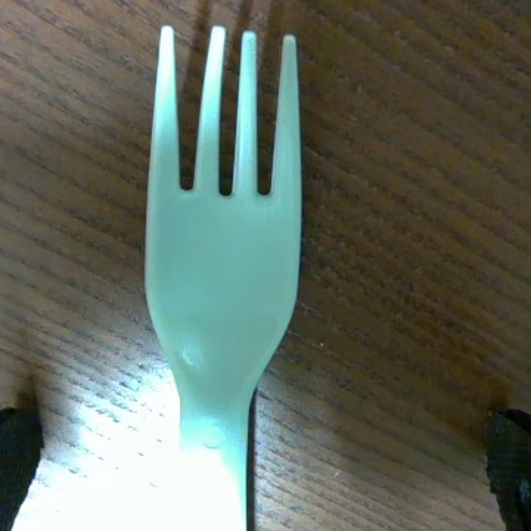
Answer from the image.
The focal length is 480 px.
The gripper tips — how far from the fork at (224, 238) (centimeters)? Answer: 4.2 cm.
